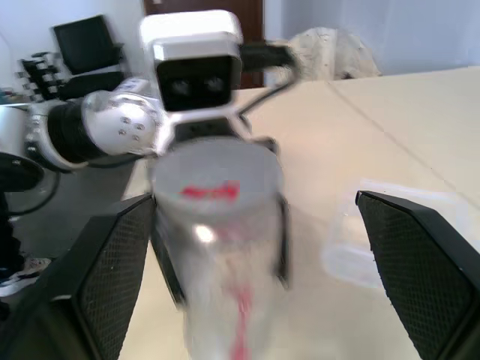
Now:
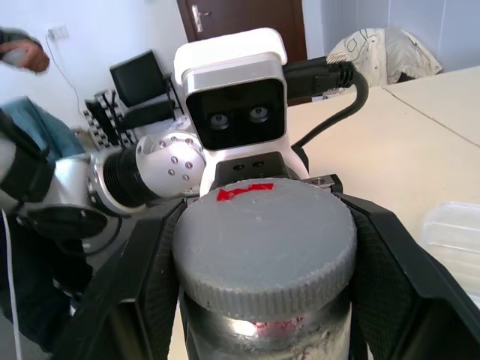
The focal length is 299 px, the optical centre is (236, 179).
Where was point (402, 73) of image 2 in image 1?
[347, 74]
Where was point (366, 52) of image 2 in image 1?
[318, 49]
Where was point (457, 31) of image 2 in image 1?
[395, 42]
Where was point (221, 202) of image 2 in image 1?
moved
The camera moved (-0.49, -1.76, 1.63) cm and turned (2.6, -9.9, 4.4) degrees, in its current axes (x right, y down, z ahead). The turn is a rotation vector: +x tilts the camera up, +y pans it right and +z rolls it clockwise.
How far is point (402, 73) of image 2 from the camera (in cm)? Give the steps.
Same point in image 1: (347, 74)
Lens distortion: small
Without the rotation = (347, 74) rotated by (-2.6, 9.9, -4.4) degrees = (399, 70)
Shift in x = 399 − 402 = -3 px, too small to triangulate
Depth ≈ 105.3 cm
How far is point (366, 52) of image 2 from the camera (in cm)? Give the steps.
Same point in image 1: (318, 49)
Lens distortion: small
Without the rotation = (318, 49) rotated by (-2.6, 9.9, -4.4) degrees = (364, 49)
Shift in y = 49 − 52 = -3 px, too small to triangulate
Depth ≈ 117.1 cm
